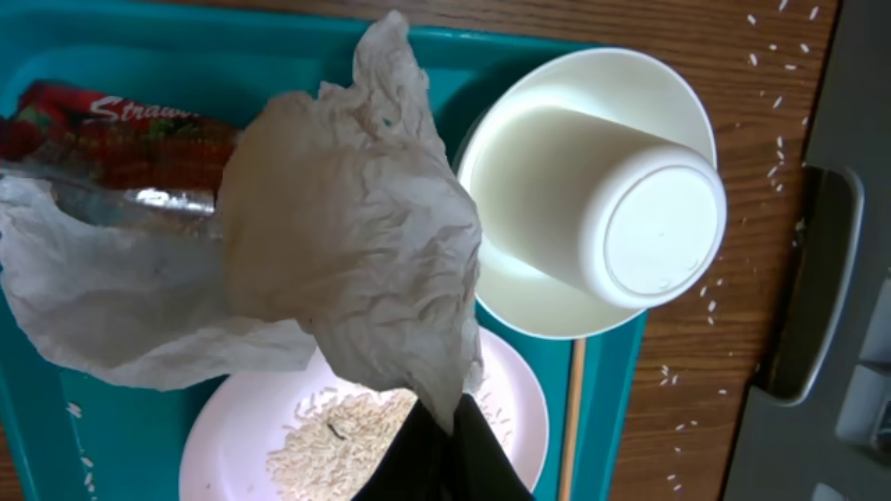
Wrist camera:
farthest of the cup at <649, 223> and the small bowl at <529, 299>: The small bowl.
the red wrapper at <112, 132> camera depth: 15cm.
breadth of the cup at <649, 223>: 6cm.
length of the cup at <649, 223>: 9cm.
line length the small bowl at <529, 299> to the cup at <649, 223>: 6cm.
